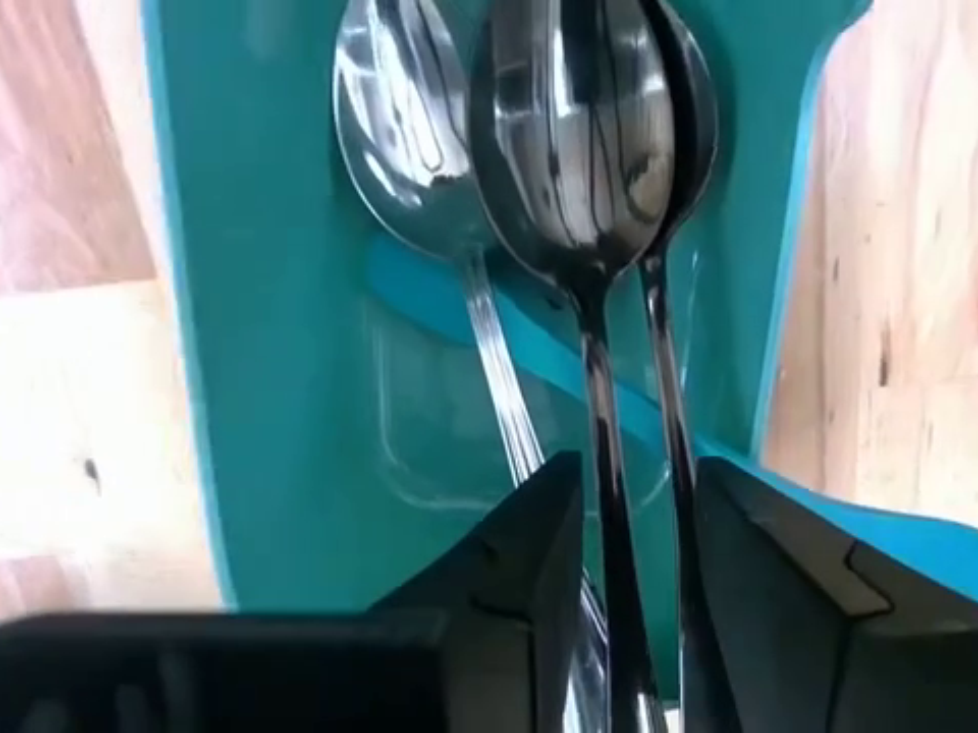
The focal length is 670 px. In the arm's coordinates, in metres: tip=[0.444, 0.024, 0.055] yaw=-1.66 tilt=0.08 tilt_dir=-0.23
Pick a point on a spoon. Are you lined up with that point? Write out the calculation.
Spoon: pixel (569, 113)
Where the gripper would land: (630, 418)
Error right in the image ~ -0.012 m
Error up in the image ~ 0.059 m
Image right, in the arm's axes = (cos(yaw), sin(yaw)) = (cos(-1.66), sin(-1.66)) = (-0.089, -0.996)
Image up, in the arm's axes = (-sin(yaw), cos(yaw)) = (0.996, -0.089)
Move = error right * image right + error up * image up = -0.012 * (-0.089, -0.996) + 0.059 * (0.996, -0.089) = (0.060, 0.007) m
New position = tip + move = (0.444, 0.024) + (0.060, 0.007) = (0.504, 0.031) m
Length of the move = sqrt(0.060**2 + 0.007**2) = 0.060 m
Lined up (within 0.02 m)? 0.060 >= 0.02, so no
